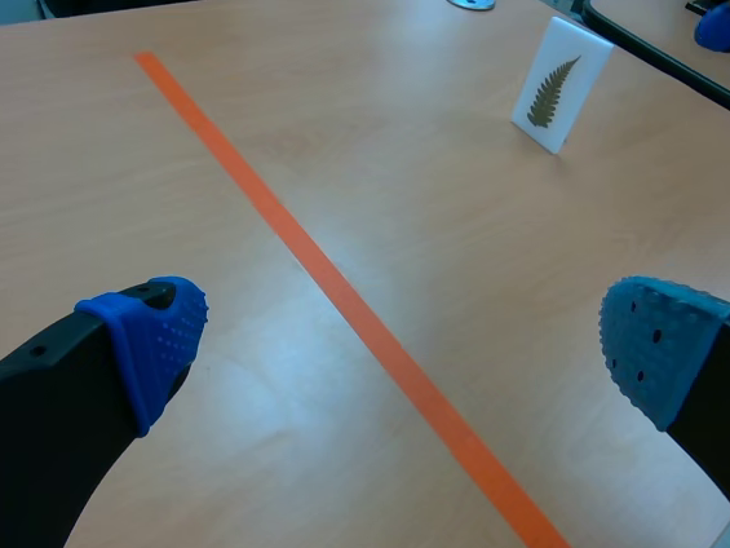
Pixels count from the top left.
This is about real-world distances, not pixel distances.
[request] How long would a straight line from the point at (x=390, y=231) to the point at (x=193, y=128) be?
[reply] 19.0 cm.
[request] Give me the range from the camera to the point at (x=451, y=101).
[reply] 50.2 cm.
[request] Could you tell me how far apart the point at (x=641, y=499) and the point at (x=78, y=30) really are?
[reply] 59.8 cm.
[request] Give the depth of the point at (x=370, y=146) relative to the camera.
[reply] 44.1 cm.
